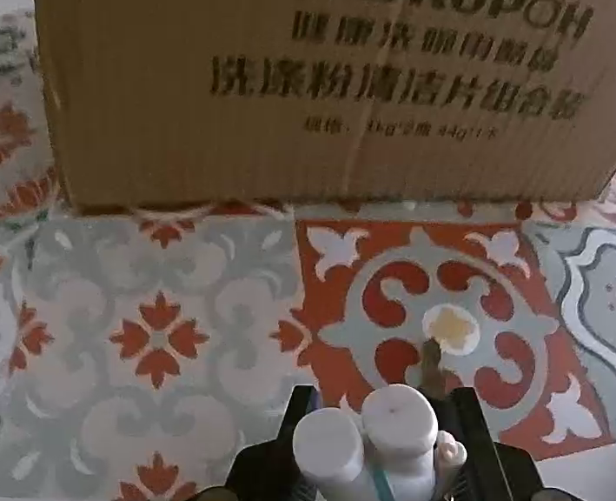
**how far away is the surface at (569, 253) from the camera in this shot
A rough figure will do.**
20 centimeters.

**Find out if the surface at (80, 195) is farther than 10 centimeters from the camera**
Yes.

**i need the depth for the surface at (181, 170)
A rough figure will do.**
17 centimeters.

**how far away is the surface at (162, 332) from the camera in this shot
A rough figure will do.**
15 centimeters.

